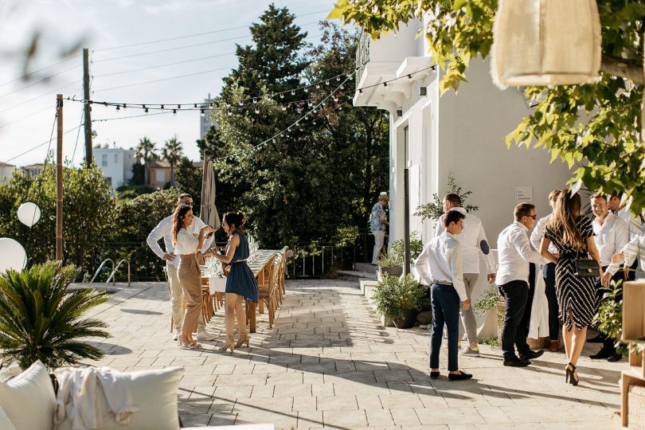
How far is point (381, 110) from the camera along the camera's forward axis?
23125 millimetres

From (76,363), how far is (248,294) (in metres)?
3.26

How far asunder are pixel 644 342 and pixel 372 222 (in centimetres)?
1342

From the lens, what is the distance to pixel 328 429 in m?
5.39

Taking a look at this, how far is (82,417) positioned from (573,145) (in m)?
3.58

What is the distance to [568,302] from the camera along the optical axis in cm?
666

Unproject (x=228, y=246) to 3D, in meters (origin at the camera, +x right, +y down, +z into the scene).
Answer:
(-1.16, 0.39, 8.47)

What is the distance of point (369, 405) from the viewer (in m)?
6.05

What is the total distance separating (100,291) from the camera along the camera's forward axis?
609 cm

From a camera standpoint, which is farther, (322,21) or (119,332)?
(322,21)

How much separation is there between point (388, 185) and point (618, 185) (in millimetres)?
18802

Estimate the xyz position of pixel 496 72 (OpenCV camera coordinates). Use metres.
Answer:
(0.68, -0.56, 2.69)

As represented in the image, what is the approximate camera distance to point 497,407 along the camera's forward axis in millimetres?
5949

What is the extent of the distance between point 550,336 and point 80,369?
5.99 meters

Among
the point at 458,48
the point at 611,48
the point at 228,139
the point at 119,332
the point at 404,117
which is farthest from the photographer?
the point at 228,139

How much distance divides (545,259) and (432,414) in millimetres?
2830

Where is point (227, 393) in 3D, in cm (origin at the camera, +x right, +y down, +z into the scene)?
(-91, 170, 652)

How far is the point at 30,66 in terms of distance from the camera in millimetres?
979

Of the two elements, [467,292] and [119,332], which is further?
[119,332]

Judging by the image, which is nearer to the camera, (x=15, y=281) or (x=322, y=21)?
(x=15, y=281)

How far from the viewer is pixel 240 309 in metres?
8.76

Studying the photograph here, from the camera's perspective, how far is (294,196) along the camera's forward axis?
21062 mm

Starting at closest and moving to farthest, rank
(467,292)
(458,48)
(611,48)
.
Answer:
(611,48), (458,48), (467,292)
